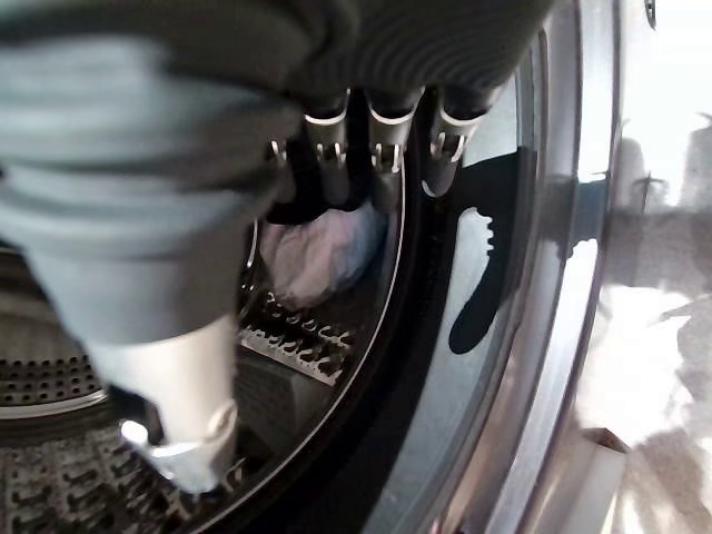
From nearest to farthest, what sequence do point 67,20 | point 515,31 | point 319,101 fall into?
1. point 67,20
2. point 515,31
3. point 319,101

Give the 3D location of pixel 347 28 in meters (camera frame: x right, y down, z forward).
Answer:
(0.001, -0.040, 0.055)

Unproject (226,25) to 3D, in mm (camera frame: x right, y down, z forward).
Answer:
(-14, -31, 42)

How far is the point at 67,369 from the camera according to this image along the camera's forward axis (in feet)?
1.51

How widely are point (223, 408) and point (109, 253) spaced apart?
4.4 centimetres

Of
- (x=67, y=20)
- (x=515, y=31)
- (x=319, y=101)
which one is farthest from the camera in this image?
(x=319, y=101)

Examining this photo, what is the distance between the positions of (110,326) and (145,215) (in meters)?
0.02

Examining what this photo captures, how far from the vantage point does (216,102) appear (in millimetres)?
46

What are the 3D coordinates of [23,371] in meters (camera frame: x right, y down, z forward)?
(-0.392, 0.108, 0.436)

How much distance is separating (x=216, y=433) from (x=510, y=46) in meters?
0.10

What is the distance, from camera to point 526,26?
60 mm

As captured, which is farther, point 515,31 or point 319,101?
point 319,101

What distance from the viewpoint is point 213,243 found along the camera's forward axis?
5.7cm

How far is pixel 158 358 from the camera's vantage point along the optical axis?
2.55 inches

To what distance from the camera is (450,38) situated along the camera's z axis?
0.06 meters

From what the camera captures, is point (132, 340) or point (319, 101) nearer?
point (132, 340)

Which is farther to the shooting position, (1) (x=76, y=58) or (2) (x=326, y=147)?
(2) (x=326, y=147)

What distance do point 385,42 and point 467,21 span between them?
13 mm

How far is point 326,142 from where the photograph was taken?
13.1cm

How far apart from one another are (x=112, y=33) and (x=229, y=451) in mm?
85

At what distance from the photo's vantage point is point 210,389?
7.4 centimetres

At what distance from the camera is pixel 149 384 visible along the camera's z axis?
6.8 cm

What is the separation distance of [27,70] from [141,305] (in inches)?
1.31
